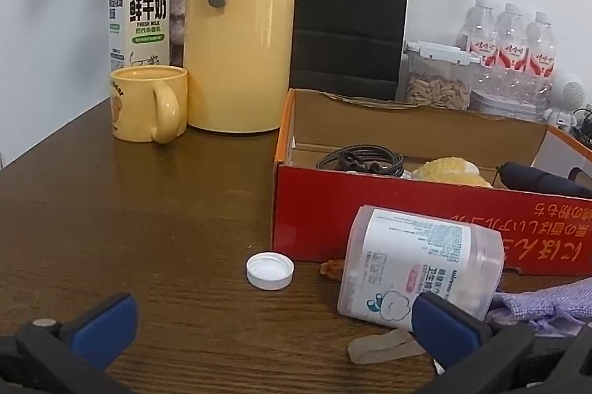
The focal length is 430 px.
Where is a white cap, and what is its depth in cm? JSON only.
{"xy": [270, 271], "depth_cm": 27.2}
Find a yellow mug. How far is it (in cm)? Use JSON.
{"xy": [148, 94], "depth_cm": 46.4}
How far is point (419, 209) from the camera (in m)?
0.27
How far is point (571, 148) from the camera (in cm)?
40.8
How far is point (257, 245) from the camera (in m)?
0.32
